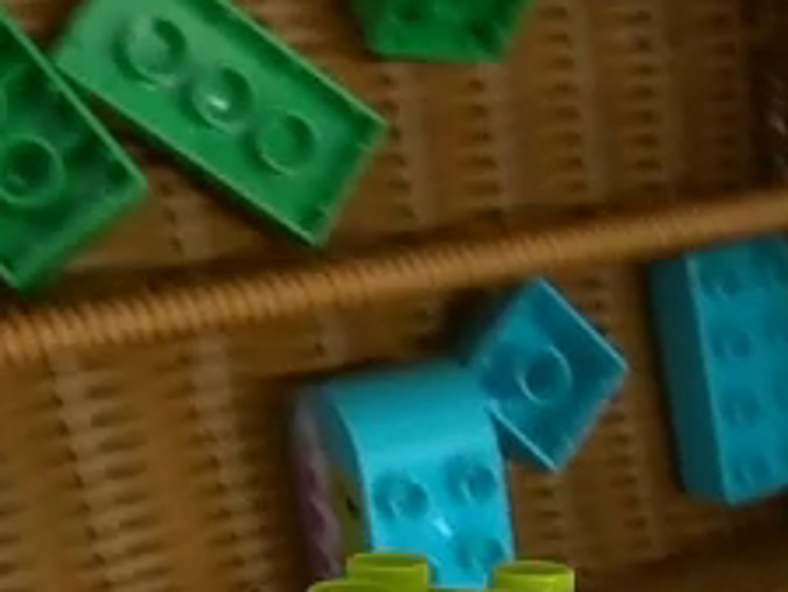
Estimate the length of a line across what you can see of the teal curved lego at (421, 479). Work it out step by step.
Physical size ≈ 3.3 cm
Edges: (351, 494), (502, 464)
Apparent size = √((502 − 351)² + (494 − 464)²) = 154 px
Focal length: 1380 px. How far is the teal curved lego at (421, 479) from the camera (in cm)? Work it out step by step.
Depth = focal length × physical size / apparent size = 1380 × 3.3 / 154 = 29.6 cm
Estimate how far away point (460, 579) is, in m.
0.288
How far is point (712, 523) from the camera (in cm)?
37.0
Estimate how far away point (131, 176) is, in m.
0.258
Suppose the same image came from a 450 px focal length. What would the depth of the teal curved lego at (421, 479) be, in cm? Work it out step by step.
Depth = focal length × physical size / apparent size = 450 × 3.3 / 154 = 9.6 cm
